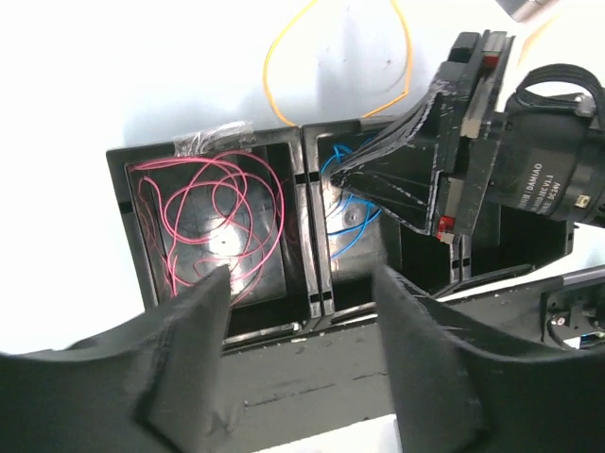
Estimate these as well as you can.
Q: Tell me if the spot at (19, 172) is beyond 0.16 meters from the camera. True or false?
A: True.
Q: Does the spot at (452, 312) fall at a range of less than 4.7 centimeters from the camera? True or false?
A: False.
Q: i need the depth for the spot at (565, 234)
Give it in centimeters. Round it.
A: 33 centimeters.
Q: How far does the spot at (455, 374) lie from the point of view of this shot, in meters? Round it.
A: 0.07 meters.
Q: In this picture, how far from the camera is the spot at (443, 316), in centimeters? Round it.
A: 9 centimeters.
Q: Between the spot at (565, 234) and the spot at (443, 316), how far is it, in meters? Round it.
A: 0.31 meters.
